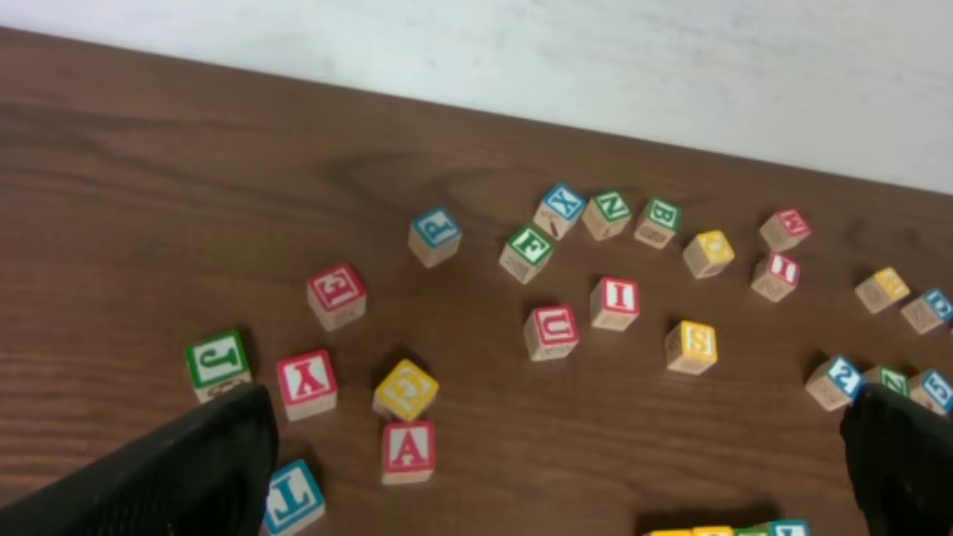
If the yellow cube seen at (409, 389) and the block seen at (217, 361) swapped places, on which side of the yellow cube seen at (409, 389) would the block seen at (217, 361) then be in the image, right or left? Right
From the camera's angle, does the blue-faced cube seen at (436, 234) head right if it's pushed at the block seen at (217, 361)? No
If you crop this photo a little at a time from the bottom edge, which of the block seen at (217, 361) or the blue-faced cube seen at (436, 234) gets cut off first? The block
